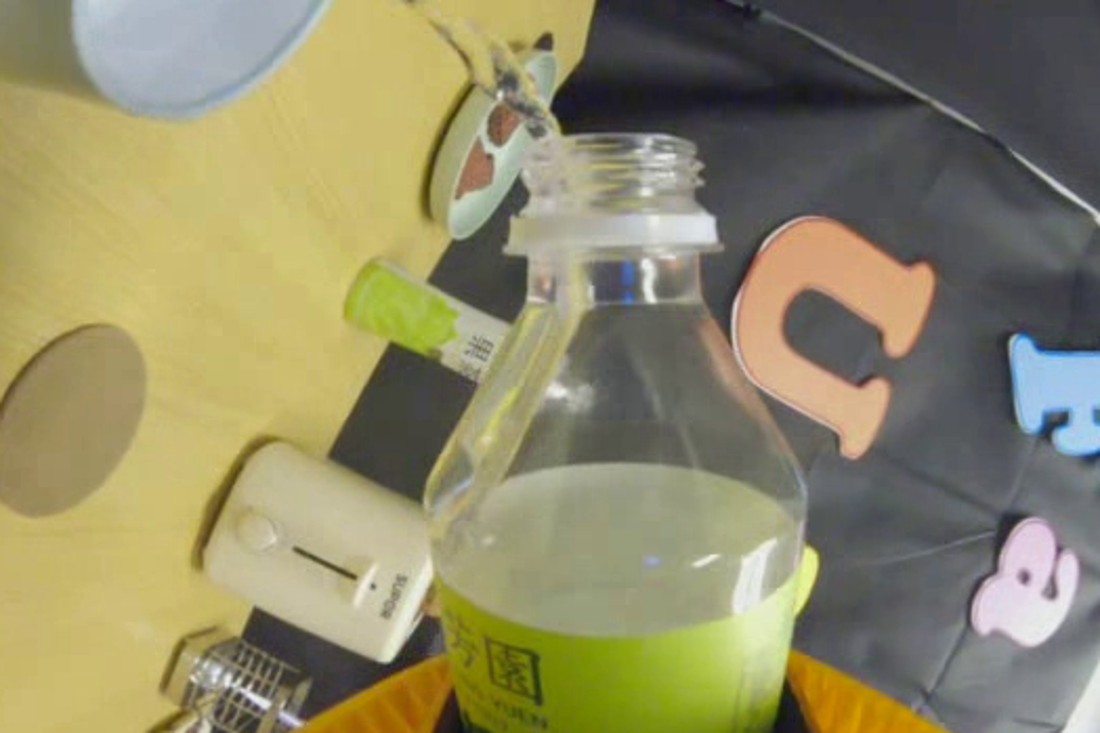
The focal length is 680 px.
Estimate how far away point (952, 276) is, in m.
0.898
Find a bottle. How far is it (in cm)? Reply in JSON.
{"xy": [614, 498], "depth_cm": 9.1}
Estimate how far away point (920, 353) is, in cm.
87.7
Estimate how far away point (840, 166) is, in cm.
85.7
